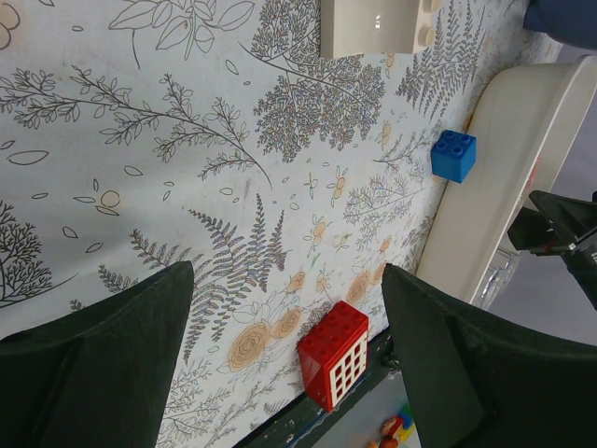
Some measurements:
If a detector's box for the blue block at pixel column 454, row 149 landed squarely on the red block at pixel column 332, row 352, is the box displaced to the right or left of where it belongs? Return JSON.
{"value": "left"}
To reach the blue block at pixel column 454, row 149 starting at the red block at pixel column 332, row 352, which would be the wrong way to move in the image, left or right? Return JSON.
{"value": "left"}
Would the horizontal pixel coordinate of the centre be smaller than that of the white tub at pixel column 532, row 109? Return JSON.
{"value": "yes"}
